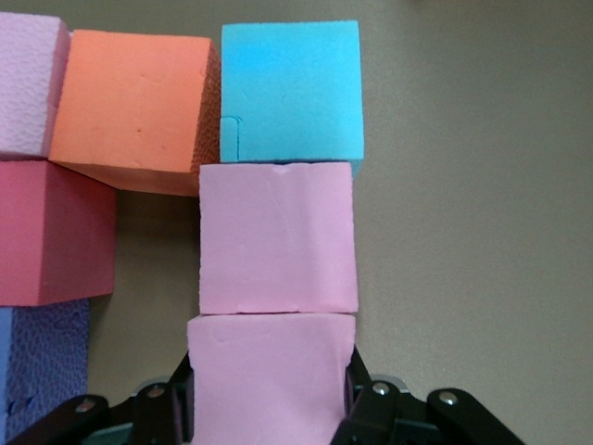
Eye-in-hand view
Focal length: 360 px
**Question:** Find a pink block. Give the pixel, then the depth in mm.
**Answer:** x=269, y=375, 125 mm

**Question:** Estimate the distance from the camera to the surface at x=489, y=328. Answer in mm. No need to be exact. Digits only.
**Answer:** 193

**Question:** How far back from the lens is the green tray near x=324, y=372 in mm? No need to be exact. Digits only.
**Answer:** Green tray not found

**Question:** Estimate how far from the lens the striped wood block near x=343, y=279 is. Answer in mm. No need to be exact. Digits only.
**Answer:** Not in the image

